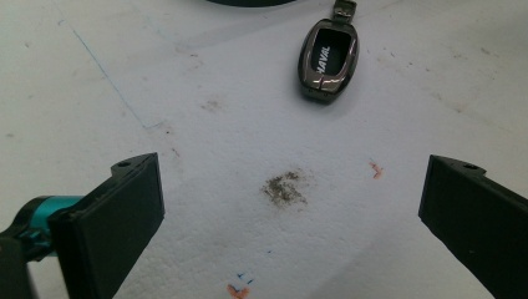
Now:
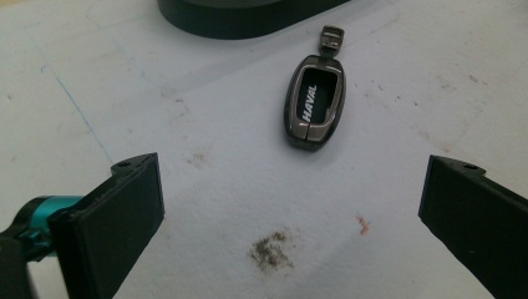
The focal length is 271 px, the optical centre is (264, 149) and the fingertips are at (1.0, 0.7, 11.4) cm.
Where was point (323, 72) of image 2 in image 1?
[336, 32]
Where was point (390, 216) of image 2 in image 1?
[403, 163]
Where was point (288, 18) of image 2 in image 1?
out of view
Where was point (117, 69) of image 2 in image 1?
[133, 26]
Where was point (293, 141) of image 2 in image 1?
[307, 91]
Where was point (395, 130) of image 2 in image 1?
[407, 90]
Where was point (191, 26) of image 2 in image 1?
out of view
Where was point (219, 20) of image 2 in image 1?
out of view
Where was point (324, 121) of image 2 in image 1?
[338, 73]
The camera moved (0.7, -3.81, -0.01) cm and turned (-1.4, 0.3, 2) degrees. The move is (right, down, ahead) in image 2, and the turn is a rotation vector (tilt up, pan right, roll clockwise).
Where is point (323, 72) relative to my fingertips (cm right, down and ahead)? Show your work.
Same point in image 1: (336, 32)
Lens distortion: small
Corrected for the turn = (336, 32) rotated by (1.4, -0.3, -2) degrees = (331, 22)
Parallax in y = 22 − 72 = -50 px
Pixels from centre = 22 − 149 = -127 px
Depth = (focal length × move down − pixels from centre × move ahead) ÷ parallax = (271 × (-3.81) − (-127) × (-0.01)) ÷ (-50) = (-1032.51 − 1.27) ÷ (-50) = -1033.78 ÷ (-50) = 20.7 cm
Right of the camera = (x − centre x) × depth ÷ focal length = (323 − 264) × 20.7 ÷ 271 = 4.5 cm
Down from the camera = (y − centre y) × depth ÷ focal length = (72 − 149) × 20.7 ÷ 271 = -5.9 cm
Offset = (right, down, depth) − fingertips = (4.5, -5.9, 20.7) − (1.0, 0.7, 11.4) = (3.5, -6.6, 9.3) cm
Would the fingertips close on that exact spot? no
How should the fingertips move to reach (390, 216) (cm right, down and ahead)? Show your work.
Same point in image 1: (403, 163)
Lens distortion: small
Corrected for the turn = (403, 163) rotated by (1.4, -0.3, -2) degrees = (401, 152)
Parallax in y = 152 − 216 = -64 px
Pixels from centre = 152 − 149 = 3 px
Depth = (focal length × move down − pixels from centre × move ahead) ÷ parallax = (271 × (-3.81) − 3 × (-0.01)) ÷ (-64) = (-1032.51 − (-0.03)) ÷ (-64) = -1032.48 ÷ (-64) = 16.1 cm
Right of the camera = (x − centre x) × depth ÷ focal length = (390 − 264) × 16.1 ÷ 271 = 7.5 cm
Down from the camera = (y − centre y) × depth ÷ focal length = (216 − 149) × 16.1 ÷ 271 = 4.0 cm
Offset = (right, down, depth) − fingertips = (7.5, 4.0, 16.1) − (1.0, 0.7, 11.4) = (6.5, 3.3, 4.7) cm
Would the fingertips close on that exact spot? no
